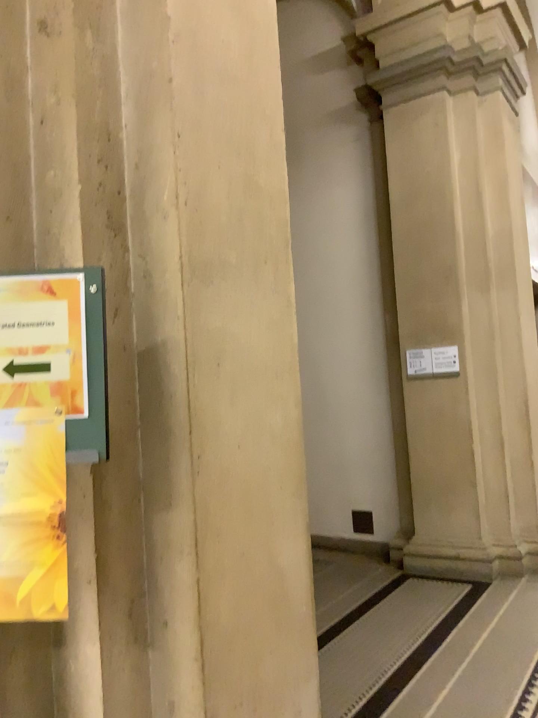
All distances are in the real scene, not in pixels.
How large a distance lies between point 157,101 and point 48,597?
3.93 feet

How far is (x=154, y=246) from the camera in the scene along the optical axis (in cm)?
153

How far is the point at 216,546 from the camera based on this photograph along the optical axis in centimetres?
153

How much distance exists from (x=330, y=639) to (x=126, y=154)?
3.12 meters

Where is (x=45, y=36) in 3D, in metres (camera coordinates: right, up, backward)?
(-0.59, 0.83, -1.56)

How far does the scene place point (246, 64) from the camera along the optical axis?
6.05 ft

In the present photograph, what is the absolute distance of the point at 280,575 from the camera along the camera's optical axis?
1754 mm

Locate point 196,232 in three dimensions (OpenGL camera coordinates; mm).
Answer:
(-195, 328, -1582)

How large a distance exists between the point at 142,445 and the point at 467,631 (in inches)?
116

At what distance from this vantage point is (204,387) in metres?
1.55

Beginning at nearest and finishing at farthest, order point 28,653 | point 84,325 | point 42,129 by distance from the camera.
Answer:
point 84,325
point 28,653
point 42,129

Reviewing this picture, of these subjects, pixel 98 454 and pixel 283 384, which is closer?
pixel 98 454

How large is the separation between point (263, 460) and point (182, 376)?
1.30 ft

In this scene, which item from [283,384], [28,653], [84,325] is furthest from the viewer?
[283,384]

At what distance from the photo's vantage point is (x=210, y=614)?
150 cm

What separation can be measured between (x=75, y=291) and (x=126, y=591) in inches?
30.3

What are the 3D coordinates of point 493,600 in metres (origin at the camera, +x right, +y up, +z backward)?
(1.52, -1.66, -4.08)

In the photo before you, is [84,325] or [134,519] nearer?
[84,325]

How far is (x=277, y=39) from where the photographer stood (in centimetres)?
212

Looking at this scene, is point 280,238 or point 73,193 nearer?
point 73,193

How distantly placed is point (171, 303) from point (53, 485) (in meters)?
0.53

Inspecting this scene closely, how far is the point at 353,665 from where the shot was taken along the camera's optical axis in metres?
3.28

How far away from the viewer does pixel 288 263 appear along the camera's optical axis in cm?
190
